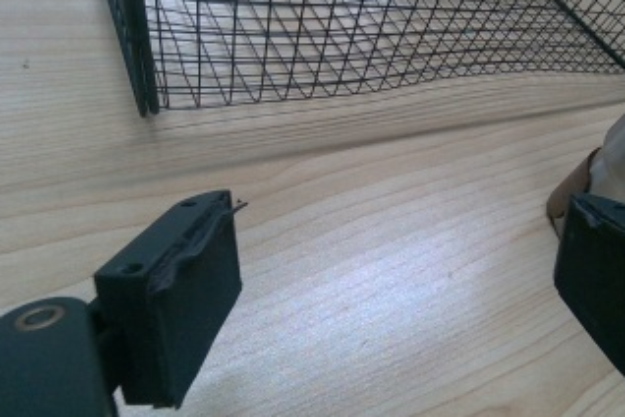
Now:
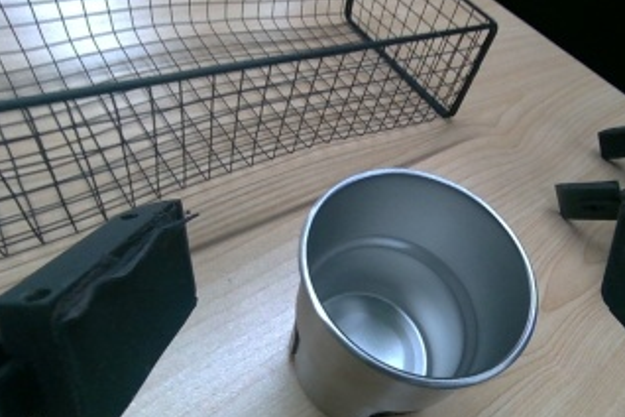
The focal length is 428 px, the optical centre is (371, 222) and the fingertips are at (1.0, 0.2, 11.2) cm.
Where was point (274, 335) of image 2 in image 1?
[532, 202]
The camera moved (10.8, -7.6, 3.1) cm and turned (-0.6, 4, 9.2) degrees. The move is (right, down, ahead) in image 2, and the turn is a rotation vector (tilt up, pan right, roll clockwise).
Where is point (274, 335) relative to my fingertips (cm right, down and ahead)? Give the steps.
Match in image 1: (532, 202)
Lens distortion: small
With the camera's turn undone = (532, 202) rotated by (0.6, -4, -9.2) degrees = (493, 175)
Parallax in x = 493 - 274 = 219 px
Pixels from centre = 493 - 371 = 122 px
Depth = (focal length · move right - pixels from centre · move ahead) / parallax = (428 · 10.8 - 122 · 3.1) / 219 = (4622.4 - 378.2) / 219 = 4244.2 / 219 = 19.4 cm
Right of the camera = (x - centre x) · depth / focal length = (274 - 371) · 19.4 / 428 = -4.4 cm
Down from the camera = (y - centre y) · depth / focal length = (335 - 222) · 19.4 / 428 = 5.1 cm
From the fingertips = (right, down, depth) - fingertips = (-4.4, 5.1, 19.4) - (1.0, 0.2, 11.2) = (-5.4, 4.9, 8.2) cm
Between the fingers? no
